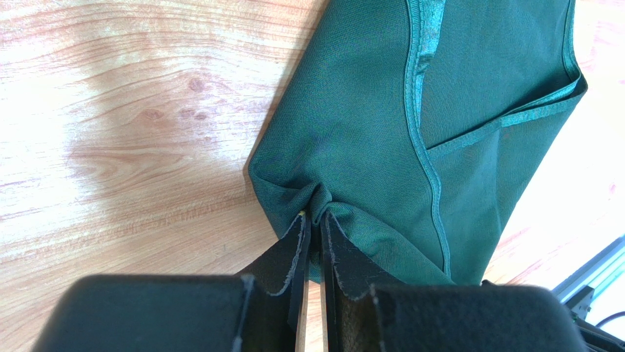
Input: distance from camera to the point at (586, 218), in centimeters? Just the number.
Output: 40.6
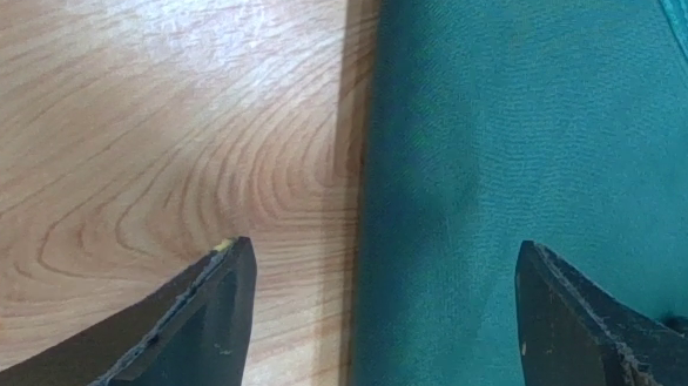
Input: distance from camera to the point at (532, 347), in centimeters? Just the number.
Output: 13.3
